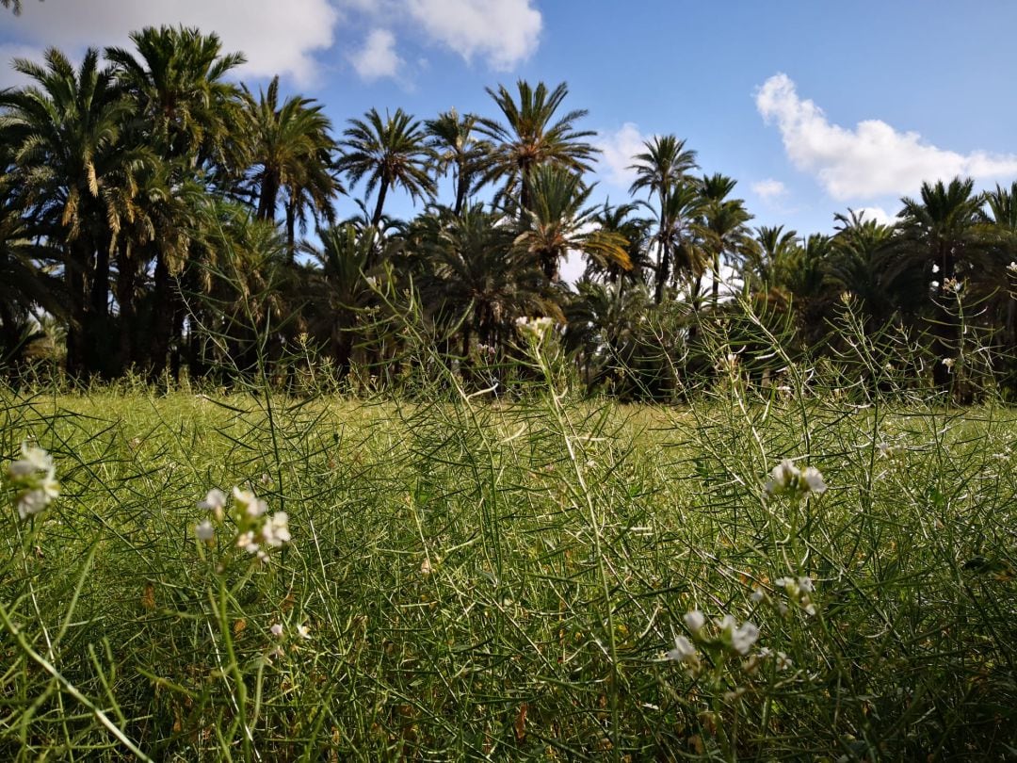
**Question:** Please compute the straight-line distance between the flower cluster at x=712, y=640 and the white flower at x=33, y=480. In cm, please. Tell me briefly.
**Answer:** Approximately 29.8 cm.

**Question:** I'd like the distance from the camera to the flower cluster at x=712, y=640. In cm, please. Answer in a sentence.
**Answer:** I'd estimate 38.4 cm.

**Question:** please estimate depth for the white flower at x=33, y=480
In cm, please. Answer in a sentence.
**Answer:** The camera is 37.2 cm from the white flower at x=33, y=480.

